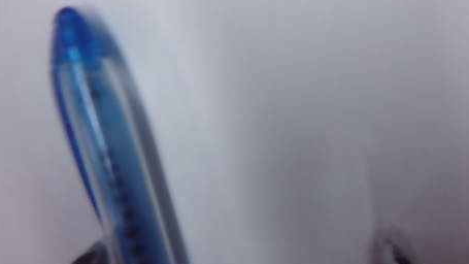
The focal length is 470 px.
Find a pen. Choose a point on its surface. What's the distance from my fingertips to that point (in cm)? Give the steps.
Where the fingertips would meet: at (238, 254), depth ≈ 9.6 cm
Pen: at (116, 165), depth ≈ 9.4 cm
Forward = object depth - fingertip depth = 9.4 - 9.6 = -0.2 cm
Right of the fingertips ≈ -2.4 cm
Down from the fingertips ≈ -1.8 cm
Total distance = √(forward² + right² + down²) = √((-0.2)² + (-2.4)² + (-1.8)²) = 3.0 cm
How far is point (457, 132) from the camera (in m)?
0.085
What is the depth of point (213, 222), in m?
0.097
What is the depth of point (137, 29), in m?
0.093
